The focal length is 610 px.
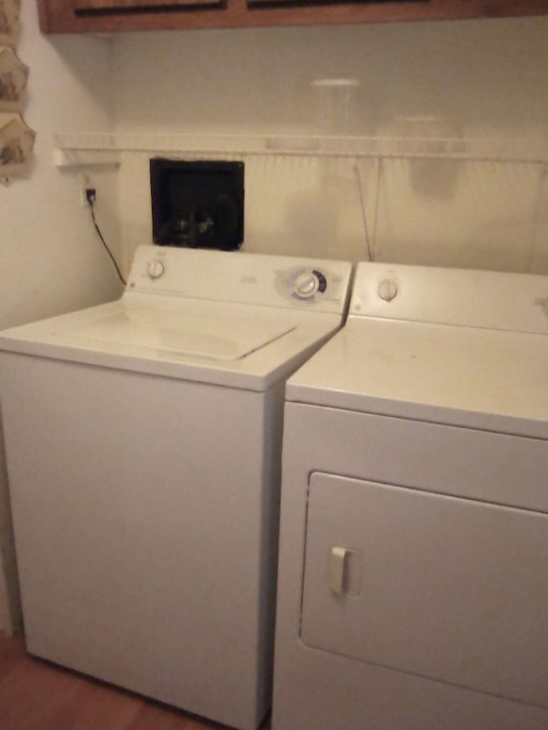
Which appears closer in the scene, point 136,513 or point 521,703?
point 521,703

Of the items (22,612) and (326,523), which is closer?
(326,523)

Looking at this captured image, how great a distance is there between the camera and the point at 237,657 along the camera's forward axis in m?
1.39

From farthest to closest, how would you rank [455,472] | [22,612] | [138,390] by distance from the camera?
[22,612] > [138,390] > [455,472]

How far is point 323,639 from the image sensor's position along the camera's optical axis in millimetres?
1295

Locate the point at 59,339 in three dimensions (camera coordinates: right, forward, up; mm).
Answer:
(-495, 1413, 60)

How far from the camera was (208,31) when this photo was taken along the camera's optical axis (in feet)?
6.12

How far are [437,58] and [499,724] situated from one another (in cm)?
162

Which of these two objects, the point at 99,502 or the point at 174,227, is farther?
the point at 174,227

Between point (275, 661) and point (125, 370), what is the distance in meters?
0.74

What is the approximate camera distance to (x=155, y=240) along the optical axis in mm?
2041

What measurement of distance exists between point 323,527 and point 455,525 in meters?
0.26

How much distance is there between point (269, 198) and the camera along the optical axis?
6.29ft

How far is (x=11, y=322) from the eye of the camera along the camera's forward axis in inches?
65.2

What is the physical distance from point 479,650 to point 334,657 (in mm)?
308

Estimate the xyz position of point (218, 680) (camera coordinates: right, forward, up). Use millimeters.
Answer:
(-132, 1427, -747)

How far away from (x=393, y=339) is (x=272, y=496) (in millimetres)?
491

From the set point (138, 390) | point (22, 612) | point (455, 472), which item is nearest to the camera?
point (455, 472)

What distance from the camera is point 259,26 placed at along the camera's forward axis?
59.0 inches

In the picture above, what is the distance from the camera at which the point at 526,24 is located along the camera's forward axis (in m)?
1.57

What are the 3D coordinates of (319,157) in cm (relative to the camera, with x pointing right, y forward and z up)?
(14, 184, 62)

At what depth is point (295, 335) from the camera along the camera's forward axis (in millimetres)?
1509

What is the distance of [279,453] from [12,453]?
0.71 metres
